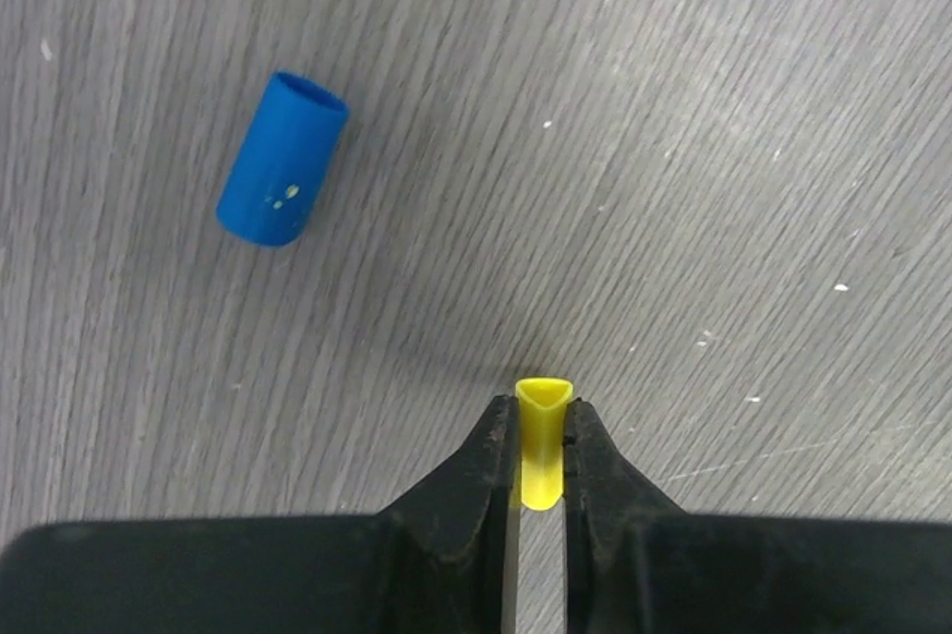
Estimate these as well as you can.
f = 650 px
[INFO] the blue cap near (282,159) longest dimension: 3.3 cm.
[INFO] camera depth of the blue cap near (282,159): 11.8 cm.
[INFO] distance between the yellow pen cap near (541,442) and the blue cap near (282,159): 7.4 cm.
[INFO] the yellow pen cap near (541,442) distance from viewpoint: 13.5 cm.
